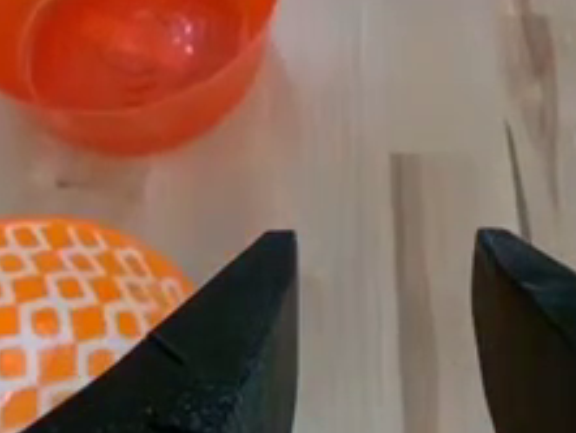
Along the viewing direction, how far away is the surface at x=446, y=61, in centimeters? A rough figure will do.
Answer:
32 cm
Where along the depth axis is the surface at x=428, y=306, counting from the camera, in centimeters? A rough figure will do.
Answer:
28 cm
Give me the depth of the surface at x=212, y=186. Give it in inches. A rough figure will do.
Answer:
12 in
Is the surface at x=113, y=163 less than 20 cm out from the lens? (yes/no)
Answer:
no
